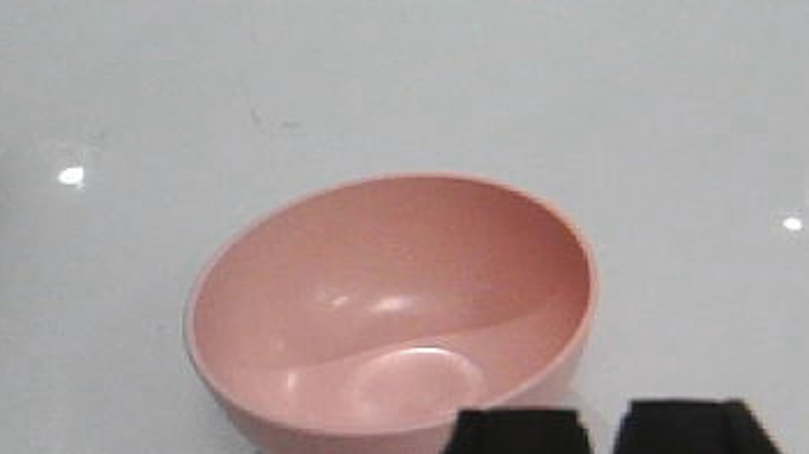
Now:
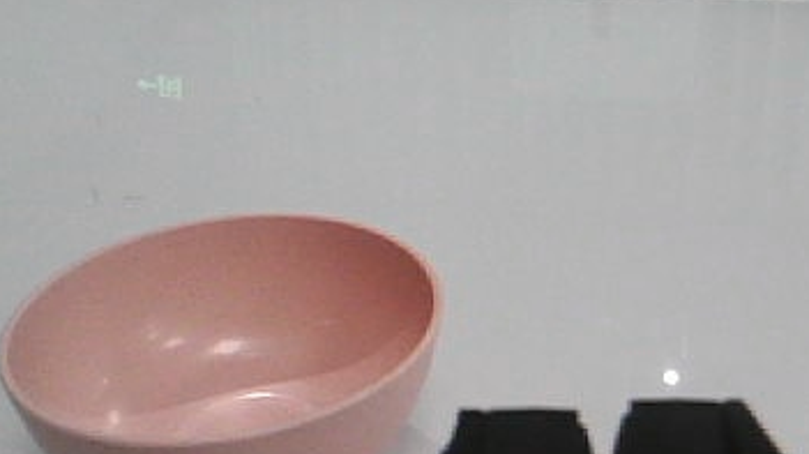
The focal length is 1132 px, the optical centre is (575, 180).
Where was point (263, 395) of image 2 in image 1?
[427, 350]
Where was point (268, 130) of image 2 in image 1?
[414, 48]
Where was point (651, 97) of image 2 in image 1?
[798, 11]
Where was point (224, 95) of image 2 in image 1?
[370, 8]
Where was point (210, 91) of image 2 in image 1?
[357, 3]
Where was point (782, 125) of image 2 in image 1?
out of view
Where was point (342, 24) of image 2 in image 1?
out of view
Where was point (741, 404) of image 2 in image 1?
on the gripper
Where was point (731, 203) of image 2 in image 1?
out of view
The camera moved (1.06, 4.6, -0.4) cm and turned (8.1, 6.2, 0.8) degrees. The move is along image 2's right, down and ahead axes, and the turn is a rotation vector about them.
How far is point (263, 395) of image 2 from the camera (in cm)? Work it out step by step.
In image 1: (427, 350)
Lens distortion: small
With the camera's turn undone = (427, 350) rotated by (-8.1, -6.2, -0.8) degrees = (297, 527)
Disparity in y = 527 - 395 = 132 px
Pixels from centre = 527 - 180 = 347 px
Depth = (focal length × move down - pixels from centre × move ahead) / disparity = (1132 × 4.6 - 347 × (-0.4)) / 132 = (5207.2 - (-138.8)) / 132 = 5346 / 132 = 40.5 cm
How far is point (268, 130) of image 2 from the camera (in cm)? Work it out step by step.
In image 1: (414, 48)
Lens distortion: small
With the camera's turn undone = (414, 48) rotated by (-8.1, -6.2, -0.8) degrees = (287, 211)
Disparity in y = 211 - 130 = 81 px
Pixels from centre = 211 - 180 = 31 px
Depth = (focal length × move down - pixels from centre × move ahead) / disparity = (1132 × 4.6 - 31 × (-0.4)) / 81 = (5207.2 - (-12.4)) / 81 = 5219.6 / 81 = 64.4 cm
